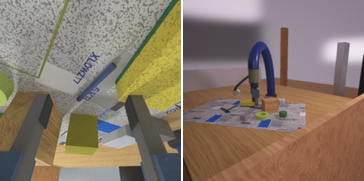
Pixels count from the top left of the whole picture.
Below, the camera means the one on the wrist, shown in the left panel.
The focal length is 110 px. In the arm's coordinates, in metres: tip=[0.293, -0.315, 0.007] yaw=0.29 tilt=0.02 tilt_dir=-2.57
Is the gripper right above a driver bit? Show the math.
Driver bit: pixel (97, 81)
Spot straight below the gripper: (89, 78)
Error right in the image ≈ 0.009 m
Error up in the image ≈ 0.003 m
Image right, in the arm's axes = (cos(yaw), sin(yaw)) = (cos(0.29), sin(0.29)) = (0.958, 0.286)
Image up, in the arm's axes = (-sin(yaw), cos(yaw)) = (-0.286, 0.958)
Move = error right · image right + error up · image up = 0.009 · (0.958, 0.286) + 0.003 · (-0.286, 0.958) = (0.008, 0.005) m
New position = tip + move = (0.293, -0.315) + (0.008, 0.005) = (0.301, -0.310) m
Length of the move = √(0.008² + 0.005²) = 0.009 m
Lined up (within 0.02 m)? 0.009 < 0.02, so yes
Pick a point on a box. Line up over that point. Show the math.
Box: pixel (119, 138)
Spot straight below the gripper: (89, 78)
Error right in the image ≈ 0.065 m
Error up in the image ≈ -0.153 m
Image right, in the arm's axes = (cos(yaw), sin(yaw)) = (cos(0.29), sin(0.29)) = (0.958, 0.286)
Image up, in the arm's axes = (-sin(yaw), cos(yaw)) = (-0.286, 0.958)
Move = error right · image right + error up · image up = 0.065 · (0.958, 0.286) + (-0.153) · (-0.286, 0.958) = (0.106, -0.128) m
New position = tip + move = (0.293, -0.315) + (0.106, -0.128) = (0.399, -0.443) m
Length of the move = √(0.106² + (-0.128)²) = 0.166 m
Lined up to begin with (within 0.02 m)? 0.166 ≥ 0.02, so no
